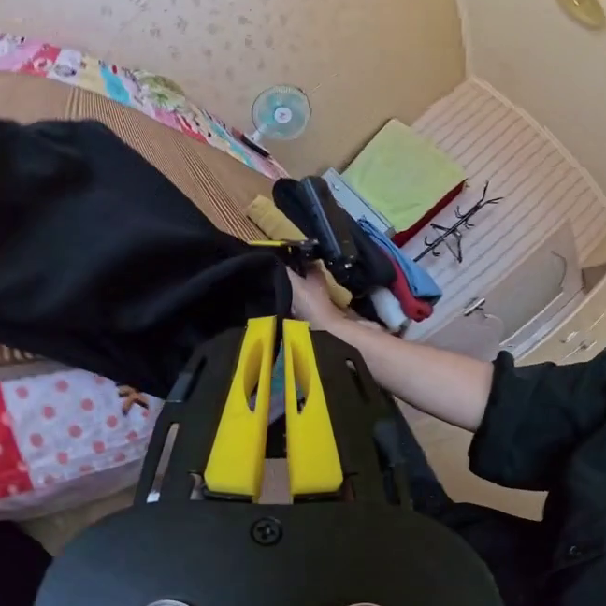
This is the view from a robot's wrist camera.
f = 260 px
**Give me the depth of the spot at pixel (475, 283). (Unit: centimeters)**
219

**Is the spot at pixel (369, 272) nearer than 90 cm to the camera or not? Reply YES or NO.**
YES

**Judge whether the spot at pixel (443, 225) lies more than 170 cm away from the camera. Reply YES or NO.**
YES

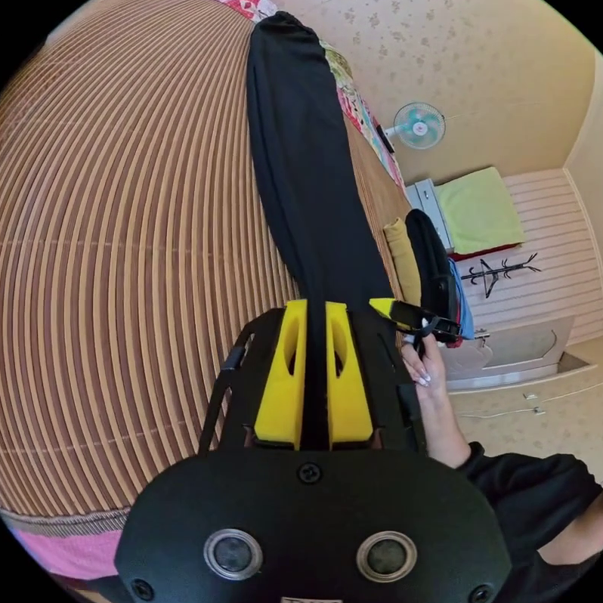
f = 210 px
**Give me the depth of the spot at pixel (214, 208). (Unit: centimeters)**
17

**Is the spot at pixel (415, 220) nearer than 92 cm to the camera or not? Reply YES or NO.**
YES

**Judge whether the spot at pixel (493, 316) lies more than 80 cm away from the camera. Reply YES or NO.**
YES

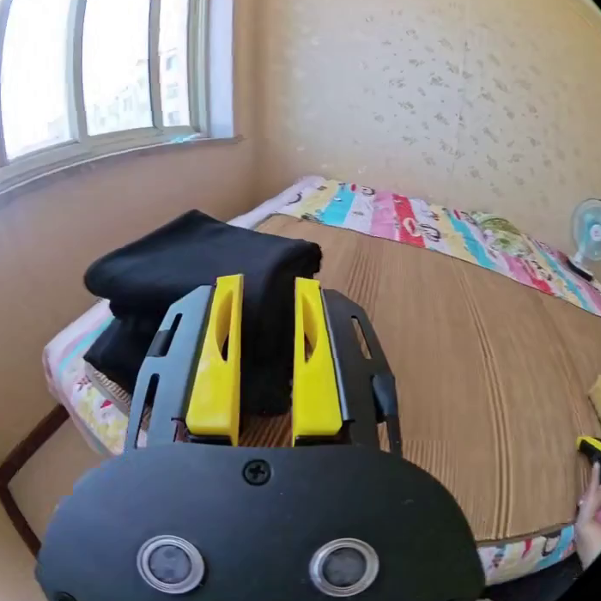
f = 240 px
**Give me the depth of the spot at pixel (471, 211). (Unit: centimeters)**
132

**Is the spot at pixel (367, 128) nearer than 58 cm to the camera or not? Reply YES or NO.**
NO

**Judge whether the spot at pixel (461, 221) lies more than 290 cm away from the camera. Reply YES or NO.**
NO

